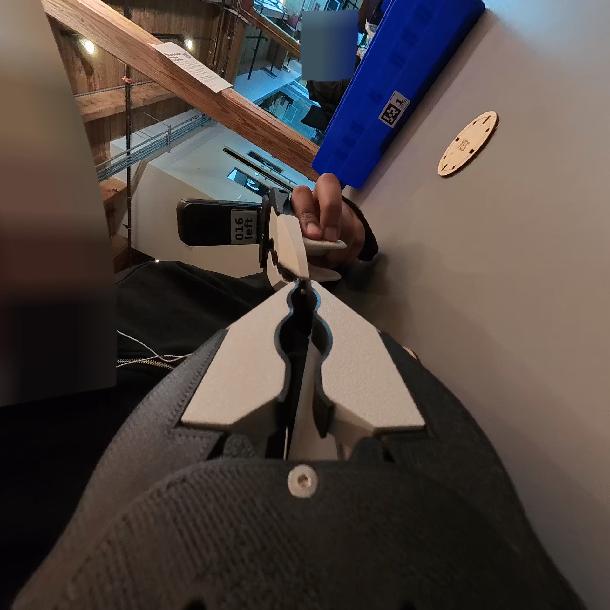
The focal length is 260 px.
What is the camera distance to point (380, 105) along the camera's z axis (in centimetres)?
39.5

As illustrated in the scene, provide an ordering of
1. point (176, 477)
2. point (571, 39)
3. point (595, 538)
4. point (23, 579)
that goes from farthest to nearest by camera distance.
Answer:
point (23, 579)
point (571, 39)
point (595, 538)
point (176, 477)

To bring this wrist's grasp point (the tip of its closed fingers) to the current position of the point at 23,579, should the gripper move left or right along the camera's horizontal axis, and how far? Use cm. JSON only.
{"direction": "left", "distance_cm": 21.6}

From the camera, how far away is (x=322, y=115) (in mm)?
2129

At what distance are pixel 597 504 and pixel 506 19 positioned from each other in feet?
1.33

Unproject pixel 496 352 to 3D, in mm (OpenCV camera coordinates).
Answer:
(90, 22, 120)

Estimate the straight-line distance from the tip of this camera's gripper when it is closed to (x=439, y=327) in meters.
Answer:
0.09

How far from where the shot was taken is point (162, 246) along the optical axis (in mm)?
4210

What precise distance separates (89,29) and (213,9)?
13.852 ft

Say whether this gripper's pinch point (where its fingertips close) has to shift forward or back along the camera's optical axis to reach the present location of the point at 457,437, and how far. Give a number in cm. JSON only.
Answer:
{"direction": "back", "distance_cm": 9.1}

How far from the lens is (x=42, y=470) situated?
0.738ft

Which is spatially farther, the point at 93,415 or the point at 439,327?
the point at 93,415

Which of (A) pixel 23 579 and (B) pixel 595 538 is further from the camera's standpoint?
(A) pixel 23 579

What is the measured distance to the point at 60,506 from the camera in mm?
220

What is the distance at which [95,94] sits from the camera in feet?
9.74

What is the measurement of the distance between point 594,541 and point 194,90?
2.23m

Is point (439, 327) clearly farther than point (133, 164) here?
No

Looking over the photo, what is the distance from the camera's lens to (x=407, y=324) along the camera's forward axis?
18.7 cm

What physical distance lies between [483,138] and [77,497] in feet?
1.49

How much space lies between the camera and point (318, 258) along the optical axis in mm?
257

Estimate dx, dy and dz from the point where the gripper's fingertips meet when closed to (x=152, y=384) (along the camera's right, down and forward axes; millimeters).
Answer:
(-176, 106, 142)

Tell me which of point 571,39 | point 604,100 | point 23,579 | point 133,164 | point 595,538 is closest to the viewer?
point 595,538

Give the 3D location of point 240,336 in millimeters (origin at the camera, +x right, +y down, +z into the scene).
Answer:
(-23, 11, 92)

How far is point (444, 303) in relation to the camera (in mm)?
163

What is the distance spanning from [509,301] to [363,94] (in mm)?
410

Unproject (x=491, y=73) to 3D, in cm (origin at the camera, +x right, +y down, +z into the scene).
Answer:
(17.3, -21.3, 23.6)

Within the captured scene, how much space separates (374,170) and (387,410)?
49.0cm
